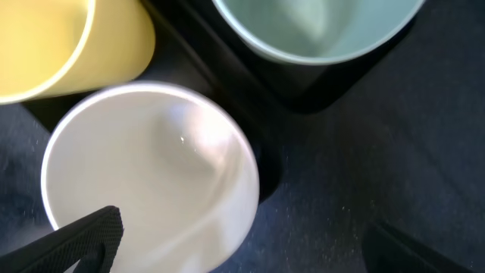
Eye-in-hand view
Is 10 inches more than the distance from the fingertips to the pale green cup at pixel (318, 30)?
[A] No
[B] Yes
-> B
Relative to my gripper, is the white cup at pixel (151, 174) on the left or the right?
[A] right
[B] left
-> B
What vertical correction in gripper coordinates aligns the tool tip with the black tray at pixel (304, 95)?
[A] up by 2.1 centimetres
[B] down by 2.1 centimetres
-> A
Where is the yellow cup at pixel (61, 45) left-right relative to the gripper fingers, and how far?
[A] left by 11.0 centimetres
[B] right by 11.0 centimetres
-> A
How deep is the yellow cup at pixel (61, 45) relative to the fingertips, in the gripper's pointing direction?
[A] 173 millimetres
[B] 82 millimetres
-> B
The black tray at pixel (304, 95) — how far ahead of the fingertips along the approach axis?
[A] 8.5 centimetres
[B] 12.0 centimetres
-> A
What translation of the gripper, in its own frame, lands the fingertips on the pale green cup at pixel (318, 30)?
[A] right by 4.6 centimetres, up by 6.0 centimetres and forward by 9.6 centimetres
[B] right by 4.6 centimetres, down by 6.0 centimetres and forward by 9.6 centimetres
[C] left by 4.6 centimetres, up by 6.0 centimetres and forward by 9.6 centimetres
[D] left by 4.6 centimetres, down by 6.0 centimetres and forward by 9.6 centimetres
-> A
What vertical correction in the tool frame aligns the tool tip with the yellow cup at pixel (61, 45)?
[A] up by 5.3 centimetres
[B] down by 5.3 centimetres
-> A
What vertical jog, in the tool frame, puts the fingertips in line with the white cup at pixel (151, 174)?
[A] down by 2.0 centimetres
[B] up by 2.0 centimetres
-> A
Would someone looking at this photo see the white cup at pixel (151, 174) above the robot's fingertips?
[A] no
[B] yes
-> B
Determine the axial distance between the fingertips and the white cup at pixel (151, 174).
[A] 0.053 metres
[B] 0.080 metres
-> A
